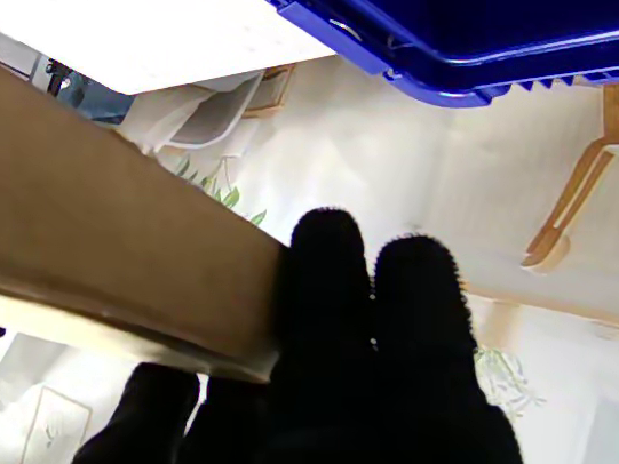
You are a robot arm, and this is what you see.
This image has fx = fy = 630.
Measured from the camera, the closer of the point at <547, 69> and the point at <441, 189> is the point at <547, 69>.
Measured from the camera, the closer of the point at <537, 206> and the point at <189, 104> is the point at <537, 206>.
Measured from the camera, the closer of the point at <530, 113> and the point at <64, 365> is the point at <530, 113>.
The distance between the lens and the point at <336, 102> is 77 centimetres.
